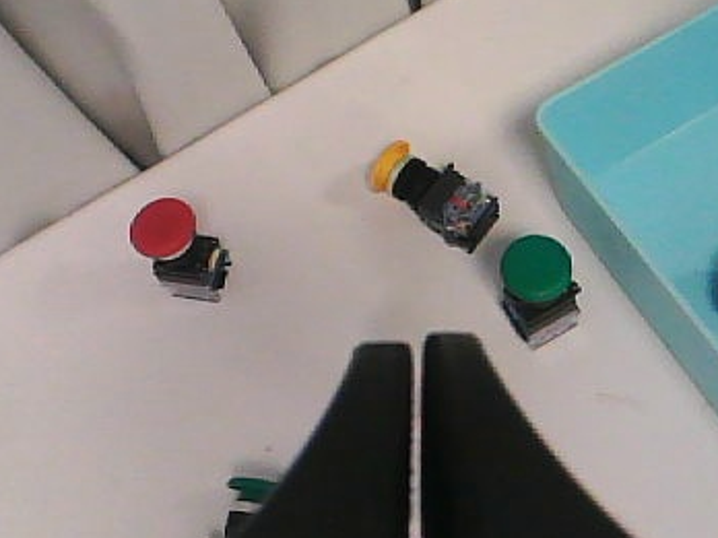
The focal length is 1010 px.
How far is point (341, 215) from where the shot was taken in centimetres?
65.4

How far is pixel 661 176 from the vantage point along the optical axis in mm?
605

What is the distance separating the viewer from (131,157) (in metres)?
0.715

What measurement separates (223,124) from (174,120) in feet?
0.143

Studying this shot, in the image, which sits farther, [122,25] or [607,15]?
[607,15]

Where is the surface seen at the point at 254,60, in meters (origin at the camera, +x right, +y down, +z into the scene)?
(-0.072, -0.143, 0.694)

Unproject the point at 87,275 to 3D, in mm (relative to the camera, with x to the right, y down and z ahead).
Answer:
(-173, 2, 675)

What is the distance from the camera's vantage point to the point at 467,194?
23.93 inches

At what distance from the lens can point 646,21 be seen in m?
0.665

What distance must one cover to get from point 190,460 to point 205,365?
2.19 inches

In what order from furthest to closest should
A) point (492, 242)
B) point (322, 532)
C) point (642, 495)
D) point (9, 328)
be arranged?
point (9, 328) → point (492, 242) → point (642, 495) → point (322, 532)

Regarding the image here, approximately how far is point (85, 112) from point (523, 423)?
0.612 meters

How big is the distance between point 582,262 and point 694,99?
0.122 metres

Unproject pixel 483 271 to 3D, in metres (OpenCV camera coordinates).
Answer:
(0.076, 0.002, 0.616)

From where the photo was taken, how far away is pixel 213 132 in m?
0.701

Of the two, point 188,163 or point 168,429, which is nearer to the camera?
point 168,429

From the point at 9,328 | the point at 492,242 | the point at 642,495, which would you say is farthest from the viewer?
the point at 9,328

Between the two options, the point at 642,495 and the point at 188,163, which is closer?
the point at 642,495

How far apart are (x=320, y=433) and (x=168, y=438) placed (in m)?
0.537

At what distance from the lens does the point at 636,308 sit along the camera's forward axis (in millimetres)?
583

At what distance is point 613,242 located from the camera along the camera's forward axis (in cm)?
52.4

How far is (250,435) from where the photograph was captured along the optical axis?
0.605 meters

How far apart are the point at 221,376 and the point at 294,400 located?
1.92 inches
